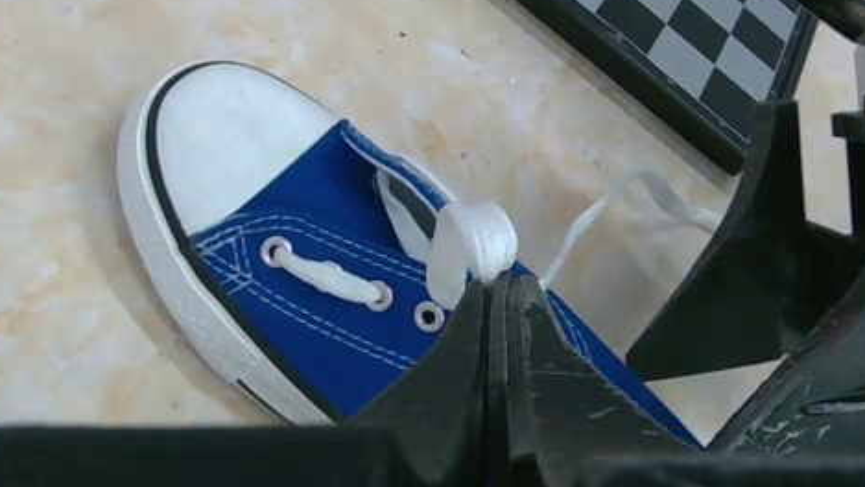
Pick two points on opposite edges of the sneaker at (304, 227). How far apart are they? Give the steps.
True size: about 8.9 cm
Edges: (218, 376), (359, 134)
Size in pixels = sqrt((359 - 218)^2 + (376 - 134)^2) = 280 px
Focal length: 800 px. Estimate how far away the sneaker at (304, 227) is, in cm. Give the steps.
Depth = focal length * true size / size in pixels = 800 * 8.9 / 280 = 25.4 cm
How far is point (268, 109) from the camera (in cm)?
26.6
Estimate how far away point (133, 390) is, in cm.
24.3
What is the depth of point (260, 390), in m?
0.245
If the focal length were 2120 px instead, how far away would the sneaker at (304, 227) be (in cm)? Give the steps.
Depth = focal length * true size / size in pixels = 2120 * 8.9 / 280 = 67.4 cm
